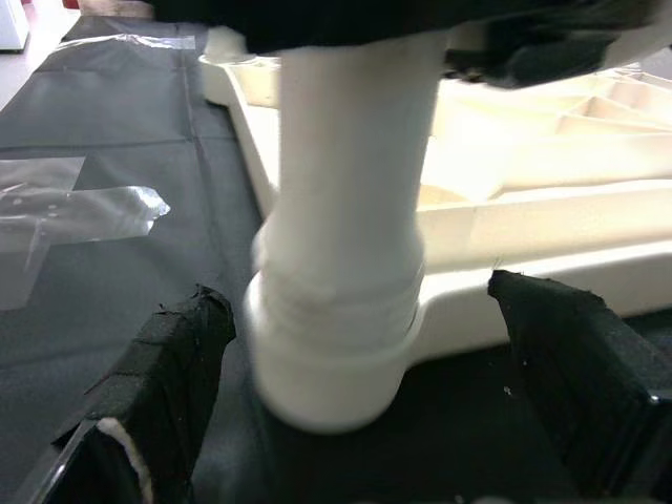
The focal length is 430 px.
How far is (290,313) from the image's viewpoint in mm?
111

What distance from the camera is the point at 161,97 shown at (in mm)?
388

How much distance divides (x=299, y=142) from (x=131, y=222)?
0.182 meters

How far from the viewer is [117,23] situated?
0.582 metres

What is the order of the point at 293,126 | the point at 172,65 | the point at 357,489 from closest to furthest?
the point at 293,126, the point at 357,489, the point at 172,65

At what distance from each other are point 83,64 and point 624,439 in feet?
1.754

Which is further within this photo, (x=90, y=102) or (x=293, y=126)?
(x=90, y=102)

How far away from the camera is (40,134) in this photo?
30.8cm

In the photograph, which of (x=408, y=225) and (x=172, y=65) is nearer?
(x=408, y=225)

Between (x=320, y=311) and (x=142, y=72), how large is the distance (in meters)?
0.434

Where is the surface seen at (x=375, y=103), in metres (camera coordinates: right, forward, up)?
(0.006, 0.077, 0.027)

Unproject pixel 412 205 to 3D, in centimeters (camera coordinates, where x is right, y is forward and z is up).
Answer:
(1.6, 10.0, 1.1)

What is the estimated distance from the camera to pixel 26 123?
1.050 feet

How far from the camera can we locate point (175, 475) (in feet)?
0.237

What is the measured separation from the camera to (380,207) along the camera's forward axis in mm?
93

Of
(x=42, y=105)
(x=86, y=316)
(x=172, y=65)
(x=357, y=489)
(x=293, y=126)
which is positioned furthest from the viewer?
(x=172, y=65)

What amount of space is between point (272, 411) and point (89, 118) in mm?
305

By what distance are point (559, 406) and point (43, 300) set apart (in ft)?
0.652

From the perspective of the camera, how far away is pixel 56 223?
0.742 ft

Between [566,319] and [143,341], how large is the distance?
0.247 ft

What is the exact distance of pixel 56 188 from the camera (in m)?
0.254

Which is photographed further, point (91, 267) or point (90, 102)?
point (90, 102)

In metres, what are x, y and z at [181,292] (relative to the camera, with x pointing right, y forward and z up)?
(-0.074, 0.195, -0.018)
